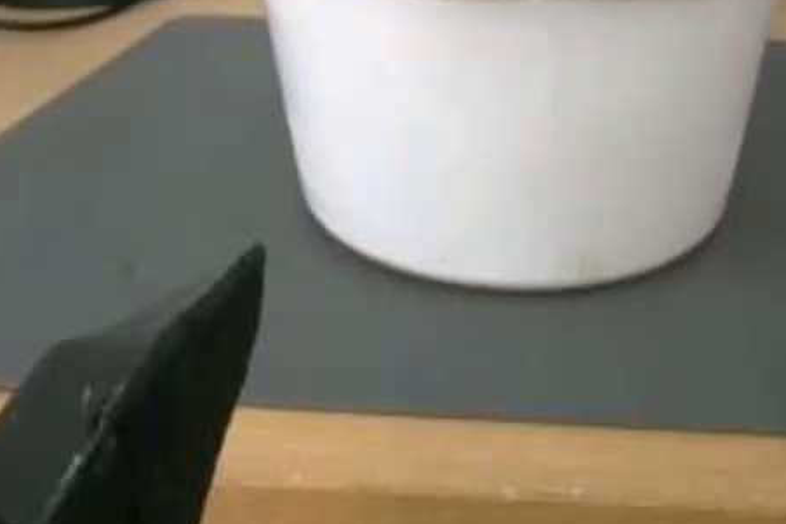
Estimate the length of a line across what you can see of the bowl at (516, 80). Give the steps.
Real span ≈ 18.8 cm
Edges: (276, 68), (756, 92)
Span in the image = √((756 - 276)² + (92 - 68)²) = 481 px
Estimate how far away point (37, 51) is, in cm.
55.9
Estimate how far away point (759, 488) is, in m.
0.258
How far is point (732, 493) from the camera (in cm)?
25.6
